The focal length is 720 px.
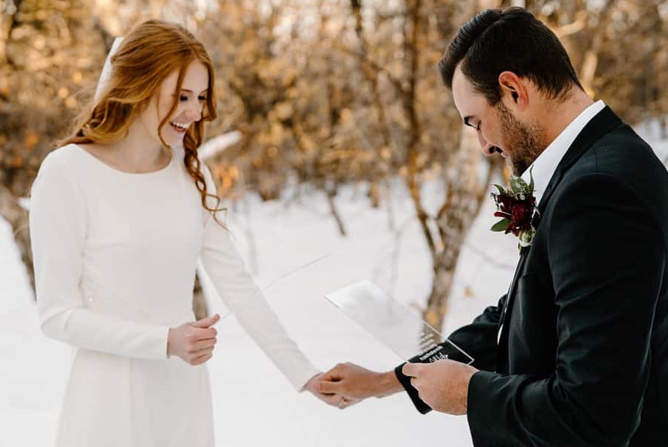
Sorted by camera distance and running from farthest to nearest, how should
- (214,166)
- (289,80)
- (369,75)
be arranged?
(289,80), (214,166), (369,75)

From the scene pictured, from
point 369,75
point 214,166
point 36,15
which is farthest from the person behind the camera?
point 214,166

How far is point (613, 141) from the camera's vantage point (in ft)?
3.98

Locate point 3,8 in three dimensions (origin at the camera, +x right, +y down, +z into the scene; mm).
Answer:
(-2744, -1785, 6040)

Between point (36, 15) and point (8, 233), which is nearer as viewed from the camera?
point (36, 15)

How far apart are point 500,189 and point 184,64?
3.47ft

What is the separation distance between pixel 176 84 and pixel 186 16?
400 cm

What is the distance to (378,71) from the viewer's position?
196 inches

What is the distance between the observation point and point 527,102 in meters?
1.33

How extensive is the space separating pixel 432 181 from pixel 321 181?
1.40 m

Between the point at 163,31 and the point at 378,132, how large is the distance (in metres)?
5.39

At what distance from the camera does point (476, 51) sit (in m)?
1.38

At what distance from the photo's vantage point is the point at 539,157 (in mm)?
1344

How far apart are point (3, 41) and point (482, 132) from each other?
17.5 feet

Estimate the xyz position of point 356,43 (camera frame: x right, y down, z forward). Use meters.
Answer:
(0.24, -1.90, 7.59)

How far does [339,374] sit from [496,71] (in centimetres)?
102

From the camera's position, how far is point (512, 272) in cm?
650

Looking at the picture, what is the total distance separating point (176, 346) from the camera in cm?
191

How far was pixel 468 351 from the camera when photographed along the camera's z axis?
68.1 inches

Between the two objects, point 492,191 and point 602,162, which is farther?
point 492,191

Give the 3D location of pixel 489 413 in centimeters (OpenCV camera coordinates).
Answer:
(26, 32, 123)

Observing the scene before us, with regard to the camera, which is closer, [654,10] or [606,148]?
[606,148]

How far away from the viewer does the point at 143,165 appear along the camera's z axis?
212cm
